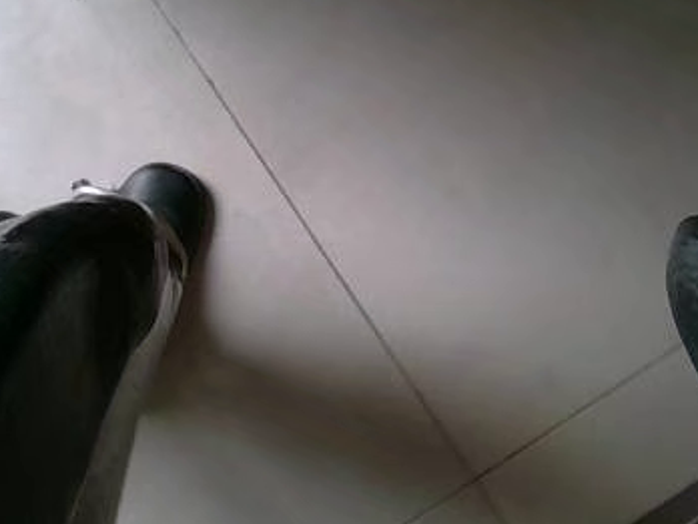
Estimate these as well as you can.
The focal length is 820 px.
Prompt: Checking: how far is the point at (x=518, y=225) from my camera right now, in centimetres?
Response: 64.9 cm

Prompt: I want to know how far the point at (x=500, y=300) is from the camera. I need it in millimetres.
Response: 656 mm

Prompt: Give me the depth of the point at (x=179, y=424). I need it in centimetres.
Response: 66.1 cm

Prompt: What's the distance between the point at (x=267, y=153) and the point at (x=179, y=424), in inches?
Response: 9.0 in

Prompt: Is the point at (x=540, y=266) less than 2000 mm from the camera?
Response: Yes

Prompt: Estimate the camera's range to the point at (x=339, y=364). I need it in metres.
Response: 0.658 m

